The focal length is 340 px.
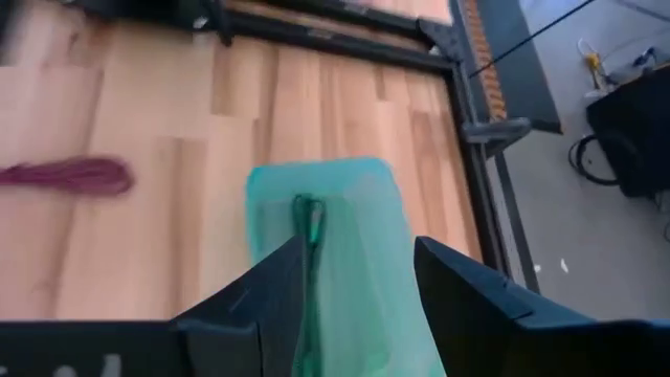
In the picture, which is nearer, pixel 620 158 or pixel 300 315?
pixel 300 315

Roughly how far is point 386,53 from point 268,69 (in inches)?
5.95

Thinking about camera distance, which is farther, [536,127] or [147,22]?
[536,127]

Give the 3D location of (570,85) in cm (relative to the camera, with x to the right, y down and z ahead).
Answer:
(151.3, -67.3, 214.2)

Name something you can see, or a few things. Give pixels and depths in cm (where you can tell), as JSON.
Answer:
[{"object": "dark green cable", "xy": [309, 226]}, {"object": "translucent teal tray", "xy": [360, 226], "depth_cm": 34.1}]

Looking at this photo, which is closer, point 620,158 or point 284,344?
point 284,344

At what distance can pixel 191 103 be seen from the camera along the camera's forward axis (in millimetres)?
325

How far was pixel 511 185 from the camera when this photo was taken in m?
1.63

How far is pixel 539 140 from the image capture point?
183.0 cm

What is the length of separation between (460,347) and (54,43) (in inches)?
15.54

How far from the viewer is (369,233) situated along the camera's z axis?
1.120ft

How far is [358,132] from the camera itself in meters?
0.38

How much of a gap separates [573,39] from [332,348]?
2939 millimetres

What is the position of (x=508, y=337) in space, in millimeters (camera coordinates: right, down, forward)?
(32, 26, 61)

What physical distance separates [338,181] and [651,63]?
128.42 inches

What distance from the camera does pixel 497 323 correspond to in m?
0.06

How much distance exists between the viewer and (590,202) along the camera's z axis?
70.31 inches

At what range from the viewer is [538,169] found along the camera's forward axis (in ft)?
5.72
